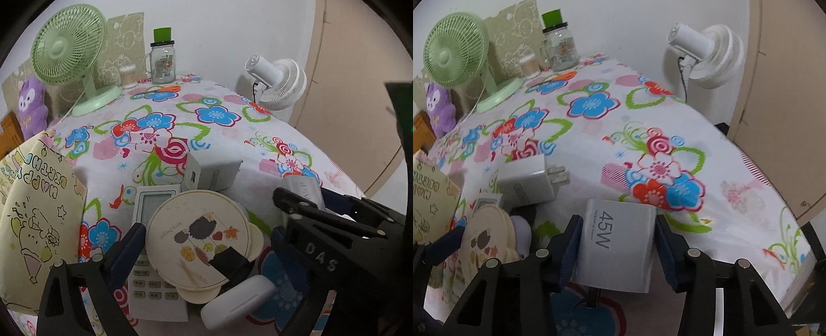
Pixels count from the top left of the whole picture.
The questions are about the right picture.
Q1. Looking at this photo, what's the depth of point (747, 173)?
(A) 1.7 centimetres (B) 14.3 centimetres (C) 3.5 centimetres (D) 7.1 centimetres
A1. B

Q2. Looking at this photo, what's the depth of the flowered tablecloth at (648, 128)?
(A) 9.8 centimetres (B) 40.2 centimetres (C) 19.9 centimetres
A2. C

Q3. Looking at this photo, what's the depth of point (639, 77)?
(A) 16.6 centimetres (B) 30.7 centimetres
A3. B

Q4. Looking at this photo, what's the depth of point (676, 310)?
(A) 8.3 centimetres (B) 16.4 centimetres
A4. A

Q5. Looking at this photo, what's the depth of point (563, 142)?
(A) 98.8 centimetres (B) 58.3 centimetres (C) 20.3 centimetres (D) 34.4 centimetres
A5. C

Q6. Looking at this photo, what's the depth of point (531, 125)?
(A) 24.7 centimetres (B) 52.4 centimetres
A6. A

